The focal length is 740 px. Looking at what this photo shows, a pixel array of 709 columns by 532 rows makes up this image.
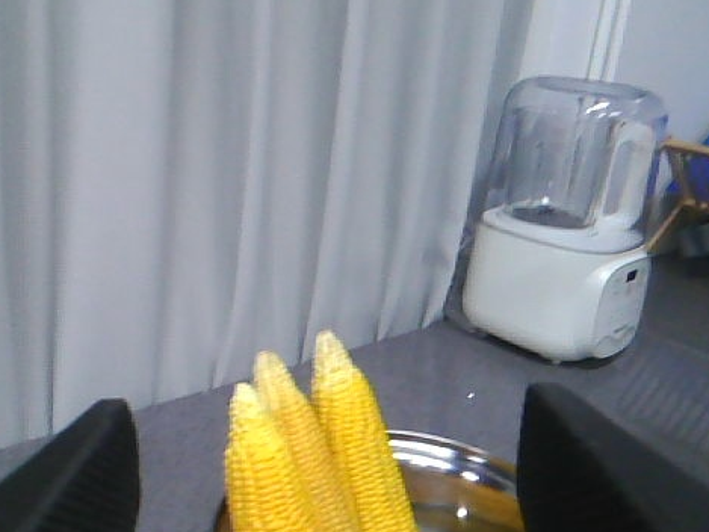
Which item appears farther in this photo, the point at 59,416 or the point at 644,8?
the point at 644,8

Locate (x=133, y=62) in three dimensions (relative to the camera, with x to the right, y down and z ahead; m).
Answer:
(-0.192, -0.176, 0.640)

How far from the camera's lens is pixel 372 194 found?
92.4 cm

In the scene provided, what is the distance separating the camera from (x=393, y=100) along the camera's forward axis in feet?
2.909

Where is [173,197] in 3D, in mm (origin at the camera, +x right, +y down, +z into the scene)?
(-181, -68, 733)

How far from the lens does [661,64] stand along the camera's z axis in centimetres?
132.2

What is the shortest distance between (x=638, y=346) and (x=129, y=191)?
2.550 feet

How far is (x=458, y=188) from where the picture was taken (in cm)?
101.1

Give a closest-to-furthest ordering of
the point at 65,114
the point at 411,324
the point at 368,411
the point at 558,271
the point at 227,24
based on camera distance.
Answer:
the point at 368,411, the point at 65,114, the point at 227,24, the point at 558,271, the point at 411,324

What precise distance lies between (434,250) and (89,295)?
50.0cm

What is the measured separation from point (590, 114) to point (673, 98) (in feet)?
1.795

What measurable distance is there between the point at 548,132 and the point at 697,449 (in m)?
0.416

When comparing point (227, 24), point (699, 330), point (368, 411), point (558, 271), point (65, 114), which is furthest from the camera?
point (699, 330)

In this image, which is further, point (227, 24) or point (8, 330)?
point (227, 24)

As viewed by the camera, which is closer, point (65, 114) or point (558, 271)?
point (65, 114)

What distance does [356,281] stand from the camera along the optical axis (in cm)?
95.7

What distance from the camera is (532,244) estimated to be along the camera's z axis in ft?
3.170

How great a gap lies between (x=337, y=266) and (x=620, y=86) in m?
0.437

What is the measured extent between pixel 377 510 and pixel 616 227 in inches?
26.89

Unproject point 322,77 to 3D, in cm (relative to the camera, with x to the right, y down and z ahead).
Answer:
(-3.5, -20.4, 80.4)

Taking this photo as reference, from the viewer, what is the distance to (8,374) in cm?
65.5

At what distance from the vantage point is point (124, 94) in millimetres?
645

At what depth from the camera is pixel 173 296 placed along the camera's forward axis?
775 millimetres
